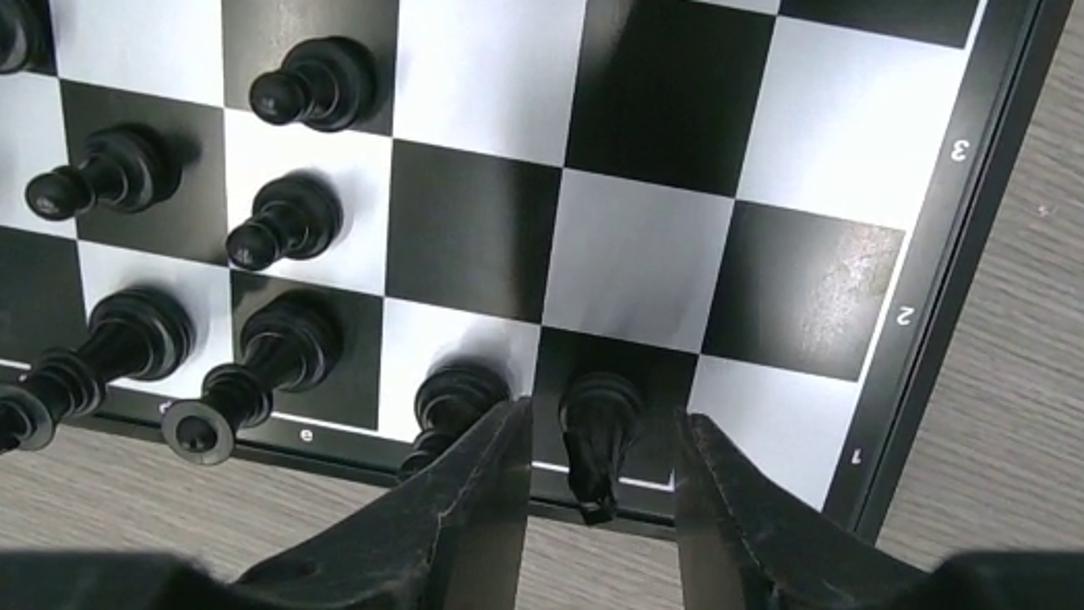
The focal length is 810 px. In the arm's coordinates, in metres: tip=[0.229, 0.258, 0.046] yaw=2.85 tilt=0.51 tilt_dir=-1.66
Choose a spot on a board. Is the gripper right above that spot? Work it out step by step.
Board: at (700, 166)
Where the gripper would land: (603, 411)
Error right in the image ≈ 0.017 m
Error up in the image ≈ 0.046 m
Image right, in the arm's axes = (cos(yaw), sin(yaw)) = (cos(2.85), sin(2.85)) = (-0.958, 0.287)
Image up, in the arm's axes = (-sin(yaw), cos(yaw)) = (-0.287, -0.958)
Move = error right * image right + error up * image up = 0.017 * (-0.958, 0.287) + 0.046 * (-0.287, -0.958) = (-0.029, -0.039) m
Target = tip + move = (0.229, 0.258) + (-0.029, -0.039) = (0.200, 0.219) m
Length of the move = sqrt((-0.029)^2 + (-0.039)^2) = 0.049 m
Lined up (within 0.02 m)? 0.049 >= 0.02, so no
